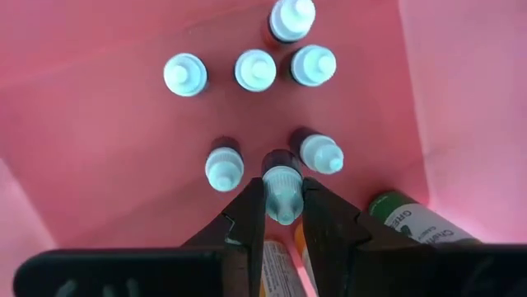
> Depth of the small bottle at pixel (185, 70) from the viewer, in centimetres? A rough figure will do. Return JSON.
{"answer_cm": 10}
